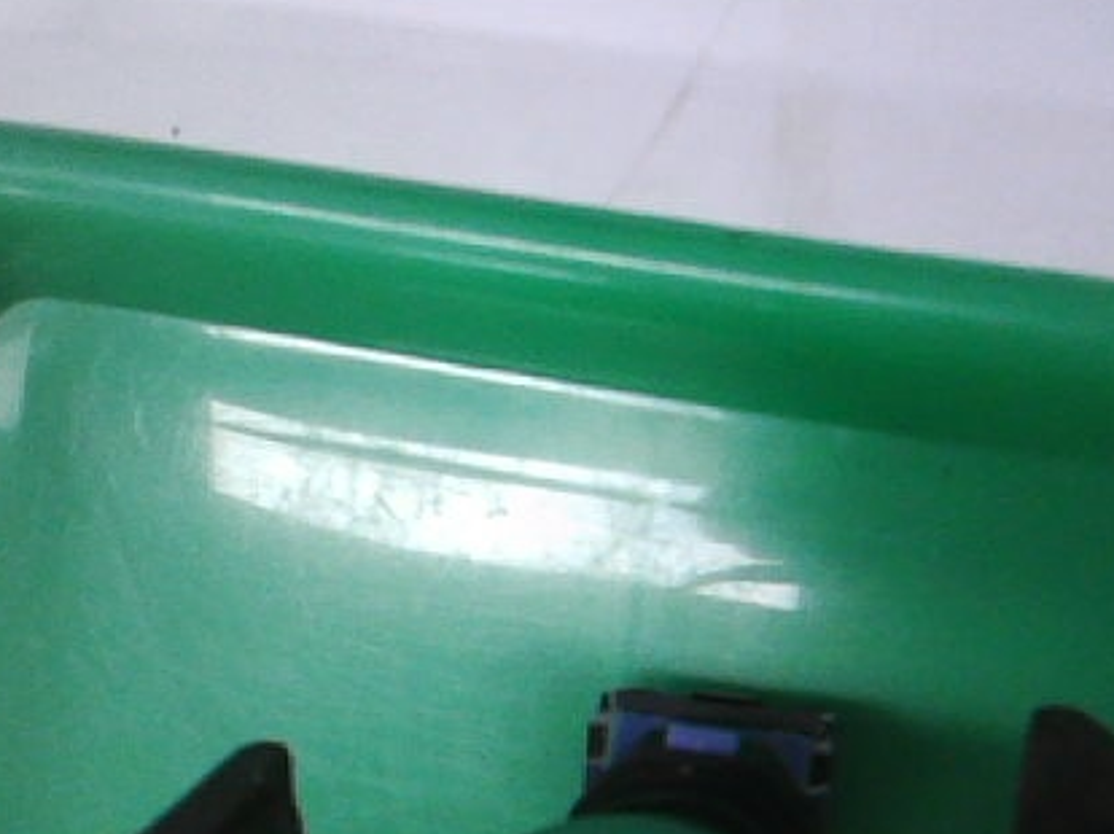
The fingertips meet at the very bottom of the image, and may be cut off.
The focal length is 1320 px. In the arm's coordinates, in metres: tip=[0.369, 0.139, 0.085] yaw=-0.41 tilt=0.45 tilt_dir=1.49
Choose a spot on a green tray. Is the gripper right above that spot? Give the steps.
Green tray: at (937, 499)
Going straight down, the gripper lands at: (679, 830)
Error right in the picture ≈ 0.027 m
Error up in the picture ≈ 0.031 m
Picture right, in the arm's axes = (cos(yaw), sin(yaw)) = (cos(-0.41), sin(-0.41)) = (0.917, -0.399)
Picture up, in the arm's axes = (-sin(yaw), cos(yaw)) = (0.399, 0.917)
Move = error right × picture right + error up × picture up = 0.027 × (0.917, -0.399) + 0.031 × (0.399, 0.917) = (0.037, 0.018) m
Target = tip + move = (0.369, 0.139) + (0.037, 0.018) = (0.406, 0.157) m
Distance to move = √(0.037² + 0.018²) = 0.041 m
Lined up (within 0.02 m)? 0.041 ≥ 0.02, so no
